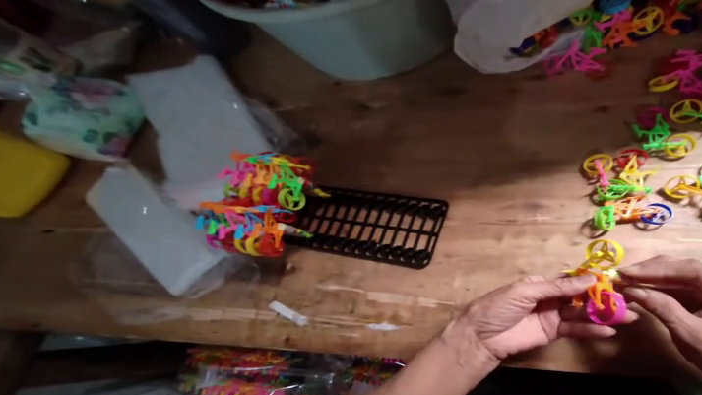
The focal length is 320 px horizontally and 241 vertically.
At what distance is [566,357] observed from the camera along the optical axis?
0.218 metres

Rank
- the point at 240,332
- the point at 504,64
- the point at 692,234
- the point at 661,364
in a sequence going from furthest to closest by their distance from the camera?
the point at 240,332 > the point at 504,64 > the point at 692,234 > the point at 661,364

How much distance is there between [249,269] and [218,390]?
1.765ft

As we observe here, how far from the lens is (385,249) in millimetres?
370

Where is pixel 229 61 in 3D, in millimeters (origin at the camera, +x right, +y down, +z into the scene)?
(-158, -258, 640)

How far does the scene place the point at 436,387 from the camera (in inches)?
8.02

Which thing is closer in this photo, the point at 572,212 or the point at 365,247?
the point at 572,212

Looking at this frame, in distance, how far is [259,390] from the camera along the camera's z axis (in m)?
0.679

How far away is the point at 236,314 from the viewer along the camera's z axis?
1.438 feet

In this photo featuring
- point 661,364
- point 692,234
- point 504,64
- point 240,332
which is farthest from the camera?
point 240,332

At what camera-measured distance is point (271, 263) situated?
444mm

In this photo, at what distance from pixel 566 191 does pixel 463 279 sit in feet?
0.555

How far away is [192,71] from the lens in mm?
631

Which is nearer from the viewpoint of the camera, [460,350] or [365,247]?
[460,350]

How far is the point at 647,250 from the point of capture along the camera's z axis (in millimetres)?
227

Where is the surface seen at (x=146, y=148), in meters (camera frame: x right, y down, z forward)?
(-0.273, -0.082, 0.635)

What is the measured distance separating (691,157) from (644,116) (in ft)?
0.257

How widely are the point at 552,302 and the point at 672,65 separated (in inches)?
14.60

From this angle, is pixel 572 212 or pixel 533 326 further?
pixel 572 212

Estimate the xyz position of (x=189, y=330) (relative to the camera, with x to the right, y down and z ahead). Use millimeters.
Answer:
(-194, 224, 464)

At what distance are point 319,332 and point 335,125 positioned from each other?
34.9cm

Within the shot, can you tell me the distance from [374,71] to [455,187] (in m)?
0.243

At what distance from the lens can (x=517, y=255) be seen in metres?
0.290
